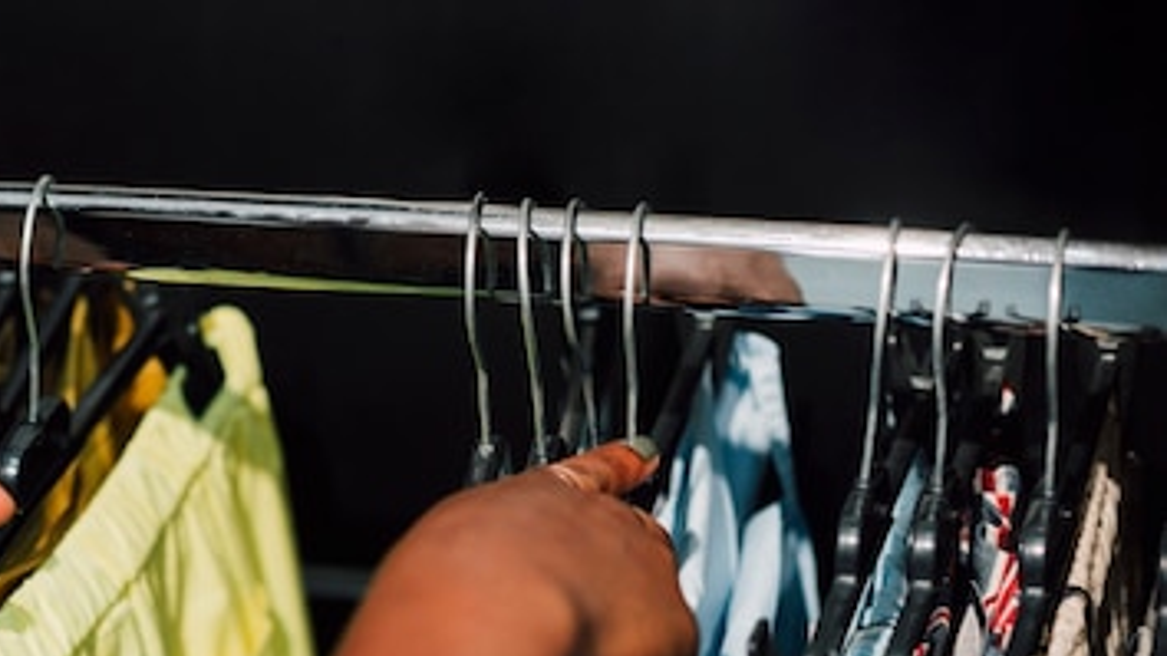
Tell me if the spot at column 133, row 60 is farther away than the spot at column 720, row 601.
yes
What's the camera's distance to the black plastic hanger seen at column 1036, row 604? I need it in m.
about 1.41 metres
Quick one: depth of the metal hanger hook seen at column 881, row 344? I need it in m.
about 1.39 metres
What is the Euclidean distance between the black plastic hanger seen at column 1036, row 604 and the metal hanger hook seen at column 881, row 344? I need it in m.
about 0.11 metres
